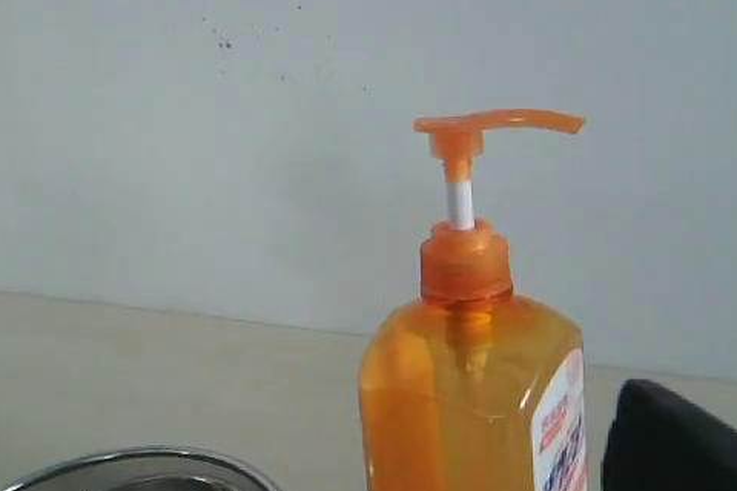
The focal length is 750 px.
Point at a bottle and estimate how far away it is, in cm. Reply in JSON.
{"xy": [467, 456], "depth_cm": 28.4}
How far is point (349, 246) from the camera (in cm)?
76.1
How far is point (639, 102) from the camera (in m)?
0.59
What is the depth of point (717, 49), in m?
0.55
